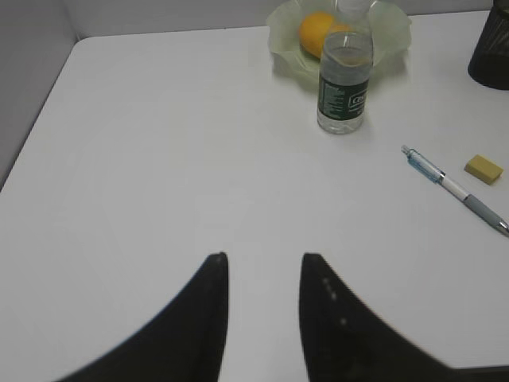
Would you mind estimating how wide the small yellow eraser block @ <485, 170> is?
~2.3 cm

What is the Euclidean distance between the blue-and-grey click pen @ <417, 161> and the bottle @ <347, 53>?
~14.9 cm

